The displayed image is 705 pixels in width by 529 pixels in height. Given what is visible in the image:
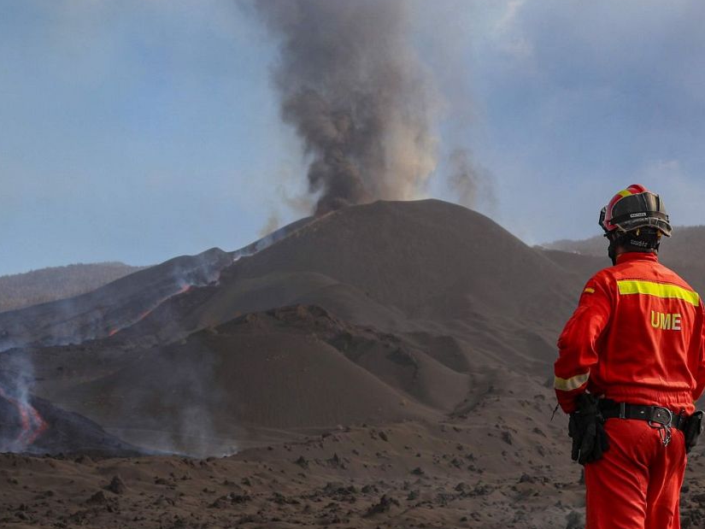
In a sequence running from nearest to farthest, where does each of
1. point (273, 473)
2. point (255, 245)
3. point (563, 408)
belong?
point (563, 408) → point (273, 473) → point (255, 245)

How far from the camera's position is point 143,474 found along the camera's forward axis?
15.7 meters

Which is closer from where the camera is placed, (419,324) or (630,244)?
(630,244)

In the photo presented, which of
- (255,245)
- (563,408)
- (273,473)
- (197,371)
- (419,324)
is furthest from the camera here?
(255,245)

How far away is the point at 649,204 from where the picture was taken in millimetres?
4582

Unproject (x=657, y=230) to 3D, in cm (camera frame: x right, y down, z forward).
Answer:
(167, -19, 454)

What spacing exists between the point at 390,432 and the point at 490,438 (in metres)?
2.75

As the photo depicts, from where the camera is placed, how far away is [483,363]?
115 feet

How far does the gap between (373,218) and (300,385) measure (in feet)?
126

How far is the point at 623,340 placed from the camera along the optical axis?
4.24m

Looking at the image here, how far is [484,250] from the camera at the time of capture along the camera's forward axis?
60159mm

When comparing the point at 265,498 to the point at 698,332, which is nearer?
the point at 698,332

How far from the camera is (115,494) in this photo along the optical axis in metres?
14.5

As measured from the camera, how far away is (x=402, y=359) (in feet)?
102

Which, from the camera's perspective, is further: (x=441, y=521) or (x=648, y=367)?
(x=441, y=521)

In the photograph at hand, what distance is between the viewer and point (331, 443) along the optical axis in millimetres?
19769

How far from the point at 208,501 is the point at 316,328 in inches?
763

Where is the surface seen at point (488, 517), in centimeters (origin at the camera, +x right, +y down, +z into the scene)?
(195, 364, 1206)

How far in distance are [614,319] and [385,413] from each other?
21635 millimetres

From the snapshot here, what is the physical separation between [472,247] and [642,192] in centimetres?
5631

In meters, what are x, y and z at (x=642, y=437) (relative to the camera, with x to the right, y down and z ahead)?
(1.40, 0.84, 4.00)

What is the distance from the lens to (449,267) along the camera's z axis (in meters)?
57.5

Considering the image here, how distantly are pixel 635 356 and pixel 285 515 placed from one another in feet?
31.4
